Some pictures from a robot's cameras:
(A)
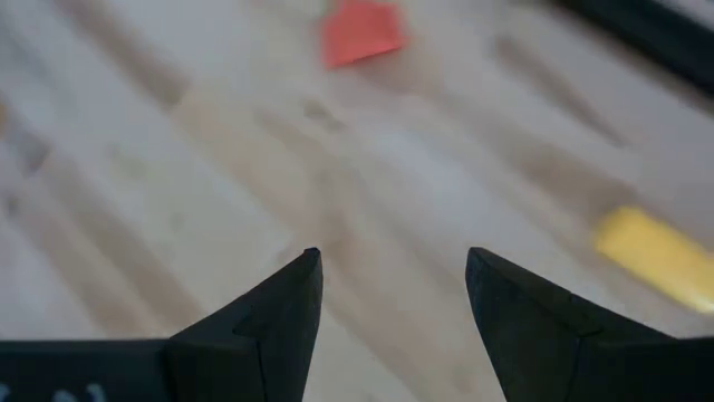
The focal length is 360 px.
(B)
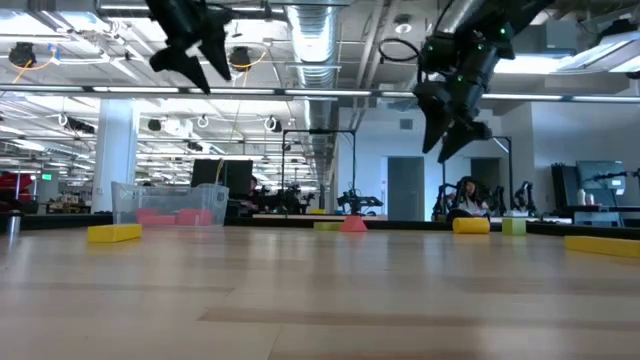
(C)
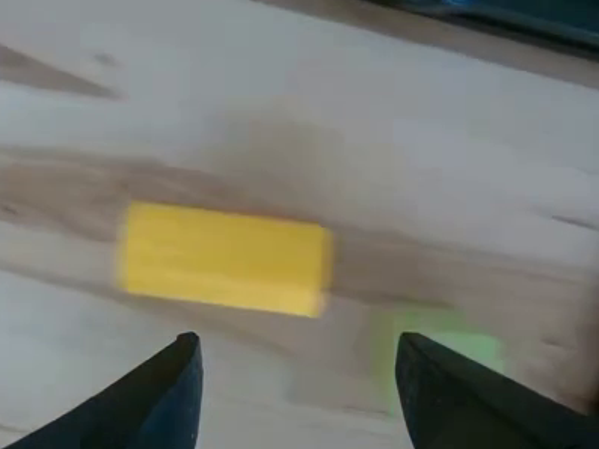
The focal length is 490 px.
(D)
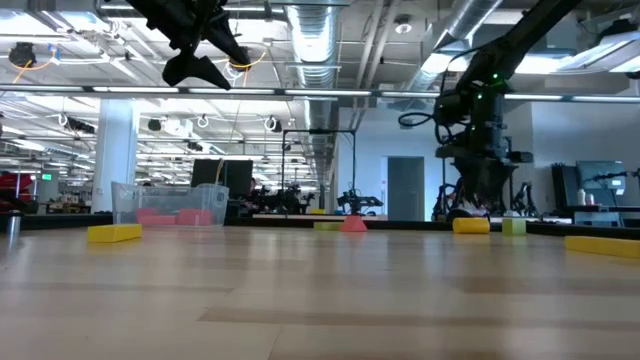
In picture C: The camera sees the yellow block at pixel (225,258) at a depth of 14.3 centimetres.
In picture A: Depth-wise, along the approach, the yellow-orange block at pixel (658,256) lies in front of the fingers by 6.7 centimetres.
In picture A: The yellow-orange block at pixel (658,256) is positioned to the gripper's right.
